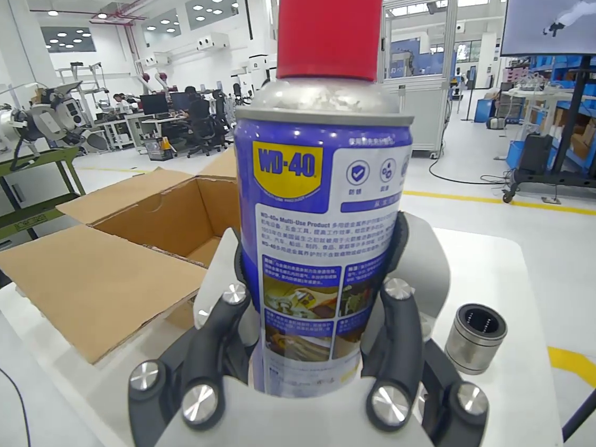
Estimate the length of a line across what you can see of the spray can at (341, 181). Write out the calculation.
True size ≈ 5.5 cm
Opposite edges: (237, 176), (403, 184)
Size in the image = √((403 − 237)² + (184 − 176)²) = 166 px
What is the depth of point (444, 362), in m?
0.076
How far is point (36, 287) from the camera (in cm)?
22.4
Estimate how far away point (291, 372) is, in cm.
10.5
